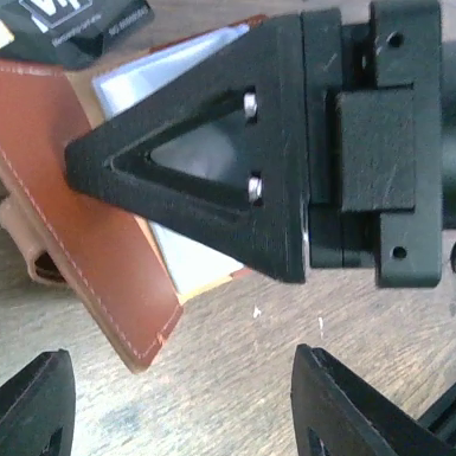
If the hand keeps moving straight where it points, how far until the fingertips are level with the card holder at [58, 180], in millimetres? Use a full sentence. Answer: The fingertips would draw level with the card holder at [58, 180] after a forward move of 61 mm.
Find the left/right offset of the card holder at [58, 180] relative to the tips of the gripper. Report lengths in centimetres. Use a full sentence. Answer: The sideways correction needed to align the end effector with the card holder at [58, 180] is 3.8 cm to the left.
